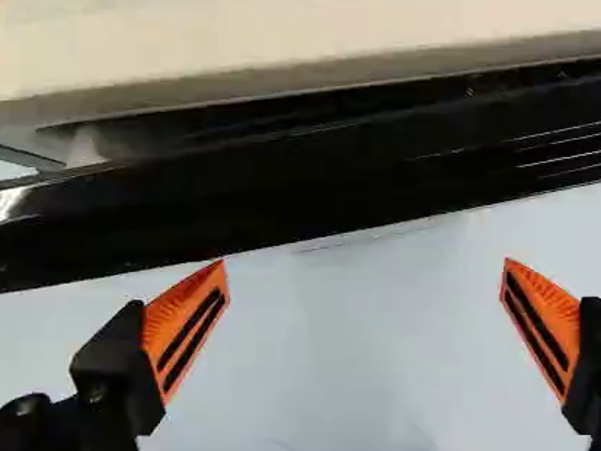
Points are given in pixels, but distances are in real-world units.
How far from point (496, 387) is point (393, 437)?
28.2cm

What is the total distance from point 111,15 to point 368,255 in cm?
80.5

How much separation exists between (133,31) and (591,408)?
0.201 meters

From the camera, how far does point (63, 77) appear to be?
0.422 feet

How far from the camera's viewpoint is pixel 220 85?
0.410 ft

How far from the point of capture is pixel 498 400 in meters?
0.822

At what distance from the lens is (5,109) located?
0.449 ft

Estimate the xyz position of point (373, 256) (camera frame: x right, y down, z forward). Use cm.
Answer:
(18.9, 8.1, 87.9)

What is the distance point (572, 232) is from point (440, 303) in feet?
1.320

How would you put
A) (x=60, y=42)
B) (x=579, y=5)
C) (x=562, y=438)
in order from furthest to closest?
(x=562, y=438)
(x=60, y=42)
(x=579, y=5)

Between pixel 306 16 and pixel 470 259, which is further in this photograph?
pixel 470 259

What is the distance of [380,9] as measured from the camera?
113 millimetres

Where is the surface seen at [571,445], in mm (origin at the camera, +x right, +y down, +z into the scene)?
(661, 545, 786)

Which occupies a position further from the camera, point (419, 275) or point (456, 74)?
point (419, 275)

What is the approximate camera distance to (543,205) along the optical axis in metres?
0.826

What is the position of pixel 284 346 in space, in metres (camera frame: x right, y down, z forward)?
(-0.032, 0.296, 0.895)

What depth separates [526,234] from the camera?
830 millimetres

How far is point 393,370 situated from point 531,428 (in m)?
0.366

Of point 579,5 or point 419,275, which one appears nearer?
point 579,5

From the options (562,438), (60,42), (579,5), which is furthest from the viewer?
(562,438)

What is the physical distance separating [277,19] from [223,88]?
0.100 feet

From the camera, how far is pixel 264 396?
0.900 meters

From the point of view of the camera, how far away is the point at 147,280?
0.956 meters
